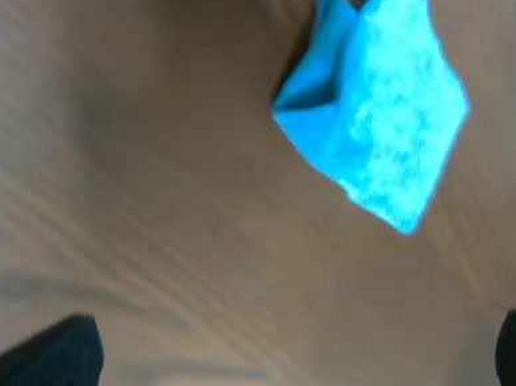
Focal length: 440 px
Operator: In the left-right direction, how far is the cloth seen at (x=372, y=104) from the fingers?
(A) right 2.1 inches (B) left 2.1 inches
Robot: (A) right 2.1 inches
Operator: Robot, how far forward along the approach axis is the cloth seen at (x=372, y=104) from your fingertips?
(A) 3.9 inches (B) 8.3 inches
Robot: (B) 8.3 inches
